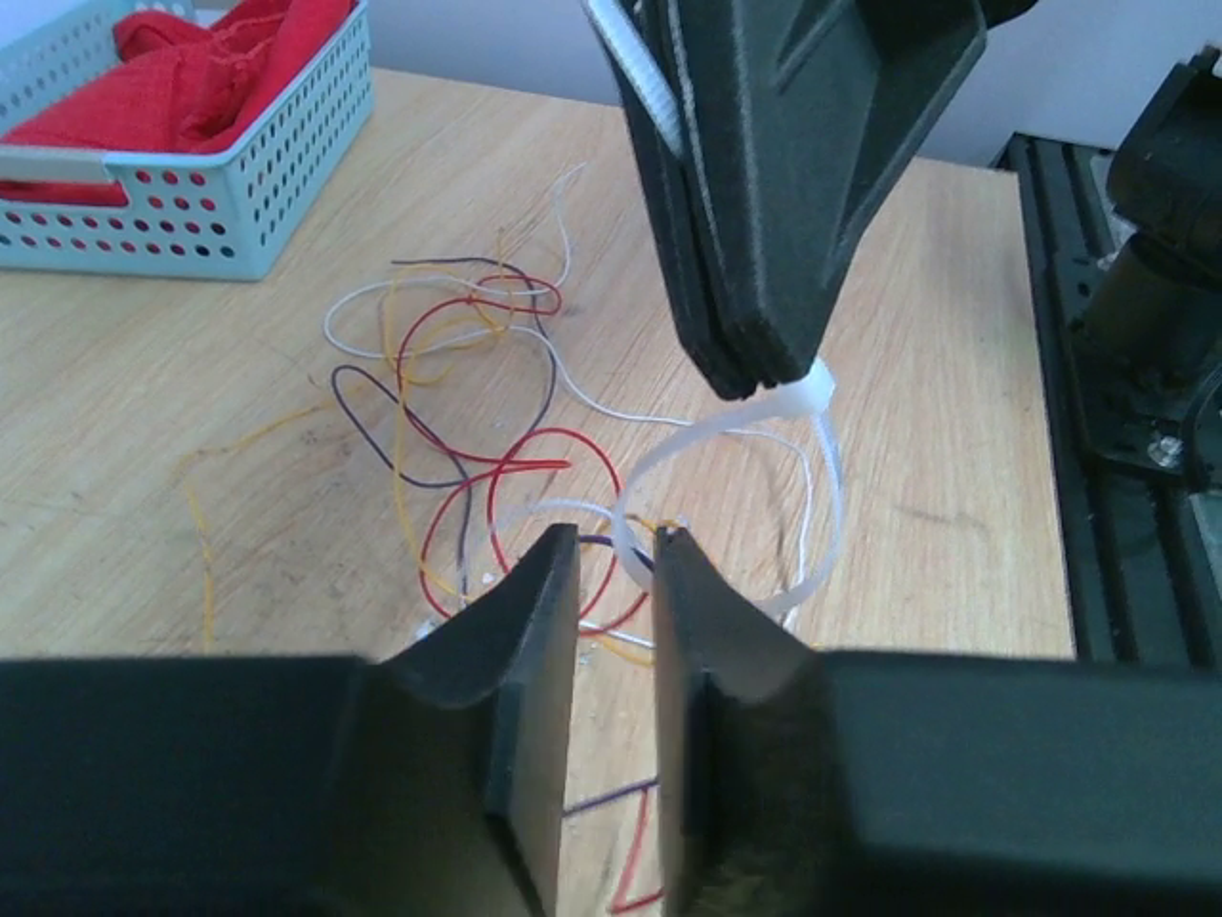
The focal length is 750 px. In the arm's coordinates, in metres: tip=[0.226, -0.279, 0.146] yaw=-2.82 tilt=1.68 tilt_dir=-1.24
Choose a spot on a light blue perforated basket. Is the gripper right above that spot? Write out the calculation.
Light blue perforated basket: at (214, 218)
Going straight down, the gripper lands at: (589, 819)
Error right in the picture ≈ -0.220 m
Error up in the picture ≈ 0.302 m
Picture right, in the arm's axes = (cos(yaw), sin(yaw)) = (cos(-2.82), sin(-2.82)) = (-0.949, -0.316)
Picture up, in the arm's axes = (-sin(yaw), cos(yaw)) = (0.316, -0.949)
Move = error right * picture right + error up * picture up = -0.220 * (-0.949, -0.316) + 0.302 * (0.316, -0.949) = (0.304, -0.217) m
Goal = tip + move = (0.226, -0.279) + (0.304, -0.217) = (0.530, -0.496) m
Length of the move = sqrt(0.304^2 + (-0.217)^2) = 0.374 m
Lined up (within 0.02 m)? 0.374 >= 0.02, so no
